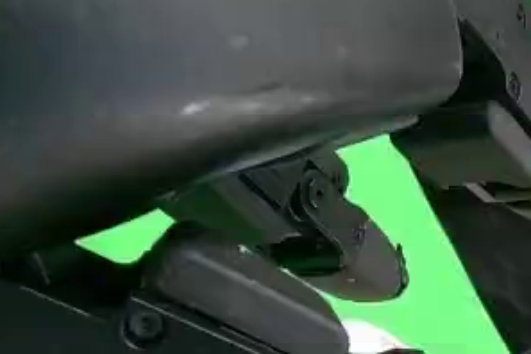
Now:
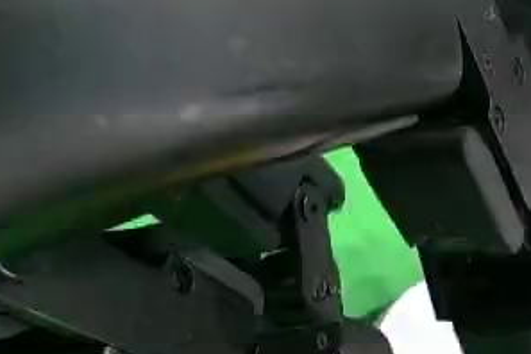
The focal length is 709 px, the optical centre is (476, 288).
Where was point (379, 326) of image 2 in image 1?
out of view
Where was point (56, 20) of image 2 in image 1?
on the gripper
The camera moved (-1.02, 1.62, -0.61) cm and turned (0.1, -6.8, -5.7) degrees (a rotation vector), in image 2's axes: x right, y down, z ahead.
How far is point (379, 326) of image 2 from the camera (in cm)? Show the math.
Match in image 1: out of view, so can't triangulate
Depth by eye ≈ 27.6 cm
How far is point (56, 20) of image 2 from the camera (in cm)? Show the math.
Match in image 1: it moves with the camera, so can't triangulate
Depth by eye ≈ 5.4 cm
